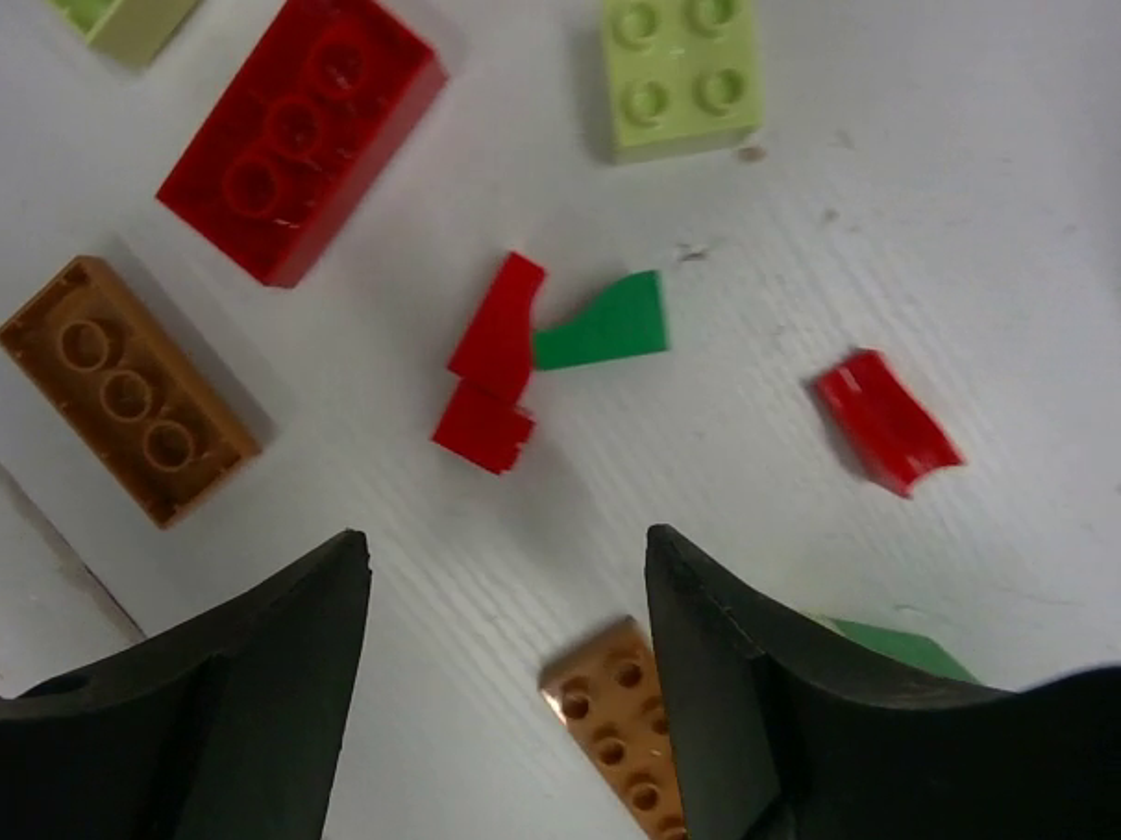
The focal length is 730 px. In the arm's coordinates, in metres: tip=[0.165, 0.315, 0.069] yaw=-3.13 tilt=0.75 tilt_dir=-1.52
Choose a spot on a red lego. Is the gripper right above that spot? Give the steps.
Red lego: pixel (330, 93)
Where the gripper would land: (519, 501)
Offset right in the picture ≈ -0.039 m
Offset up in the picture ≈ 0.095 m
Picture right, in the arm's axes = (cos(yaw), sin(yaw)) = (cos(-3.13), sin(-3.13)) = (-1.000, -0.012)
Picture up, in the arm's axes = (-sin(yaw), cos(yaw)) = (0.012, -1.000)
Move = offset right · picture right + offset up · picture up = -0.039 · (-1.000, -0.012) + 0.095 · (0.012, -1.000) = (0.040, -0.095) m
New position = tip + move = (0.165, 0.315) + (0.040, -0.095) = (0.205, 0.220) m
Length of the move = √(0.040² + (-0.095)²) = 0.103 m
Lined up (within 0.02 m)? 0.103 ≥ 0.02, so no
